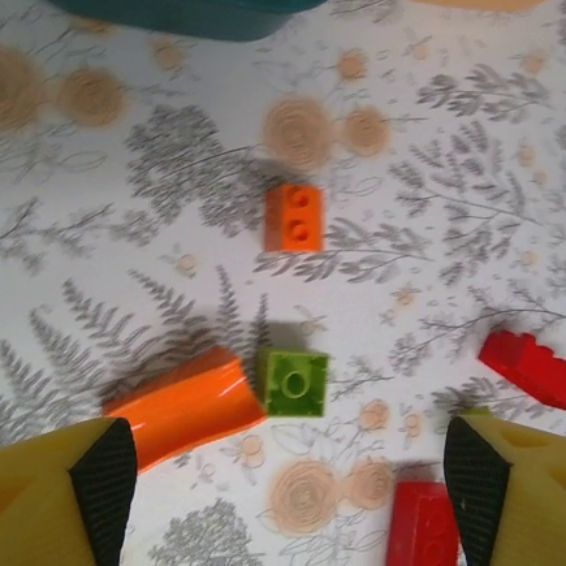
(1) Would a rightward swipe starting at the orange curved lego seen at [185, 406], as seen by the camera, head toward the green lego seen at [296, 380]?
Solution: yes
(2) From the camera's perspective, is 'to the right of the orange curved lego seen at [185, 406]' a wrong description of where the small orange lego seen at [293, 217] is?
Solution: no
(3) If this photo were flipped upside down, would the small orange lego seen at [293, 217] appear above the orange curved lego seen at [185, 406]?
Solution: no
